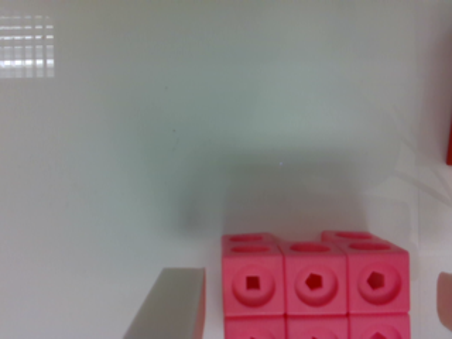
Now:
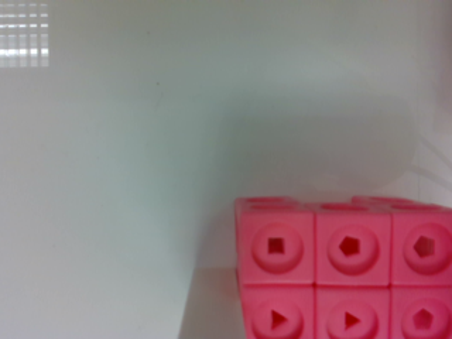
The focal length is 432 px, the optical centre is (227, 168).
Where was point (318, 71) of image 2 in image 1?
[308, 124]
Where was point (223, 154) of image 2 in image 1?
[229, 194]
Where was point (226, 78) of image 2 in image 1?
[231, 130]
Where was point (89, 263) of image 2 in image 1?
[115, 286]
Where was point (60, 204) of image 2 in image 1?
[90, 236]
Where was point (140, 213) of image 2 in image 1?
[158, 244]
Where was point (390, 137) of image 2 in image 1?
[369, 180]
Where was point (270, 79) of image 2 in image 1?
[268, 131]
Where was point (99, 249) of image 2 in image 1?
[123, 274]
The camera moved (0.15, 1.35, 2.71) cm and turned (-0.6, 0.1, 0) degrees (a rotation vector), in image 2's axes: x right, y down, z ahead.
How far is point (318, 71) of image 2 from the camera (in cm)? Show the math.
Same point in image 1: (308, 124)
Lens distortion: small
Without the rotation = (308, 124) rotated by (0.6, -0.1, 0) degrees = (307, 119)
Shift in y = 119 − 71 = 48 px
Pixels from centre = 119 − 168 = -49 px
Depth = (focal length × move down − pixels from centre × move ahead) ÷ shift = (432 × 1.35 − (-49) × 2.71) ÷ 48 = (583.2 − (-132.79)) ÷ 48 = 715.99 ÷ 48 = 14.9 cm
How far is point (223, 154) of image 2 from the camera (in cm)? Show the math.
Same point in image 1: (229, 194)
Lens distortion: small
Without the rotation = (229, 194) rotated by (0.6, -0.1, 0) degrees = (228, 189)
Shift in y = 189 − 154 = 35 px
Pixels from centre = 189 − 168 = 21 px
Depth = (focal length × move down − pixels from centre × move ahead) ÷ shift = (432 × 1.35 − 21 × 2.71) ÷ 35 = (583.2 − 56.91) ÷ 35 = 526.29 ÷ 35 = 15.0 cm
